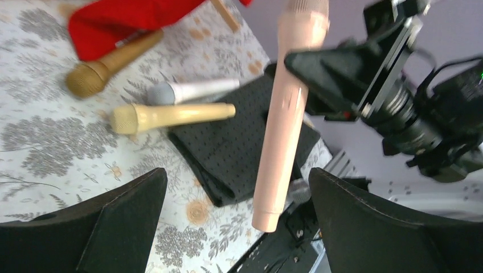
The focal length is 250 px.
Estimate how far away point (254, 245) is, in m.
0.454
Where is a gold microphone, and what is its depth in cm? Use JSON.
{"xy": [87, 78], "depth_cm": 34.8}
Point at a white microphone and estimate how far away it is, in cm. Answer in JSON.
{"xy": [168, 93], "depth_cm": 42.2}
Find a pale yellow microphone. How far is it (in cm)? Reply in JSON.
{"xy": [135, 119], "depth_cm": 36.4}
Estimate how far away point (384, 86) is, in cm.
22.6
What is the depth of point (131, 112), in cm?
36.3
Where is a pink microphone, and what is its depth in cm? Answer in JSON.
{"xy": [304, 18], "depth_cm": 21.3}
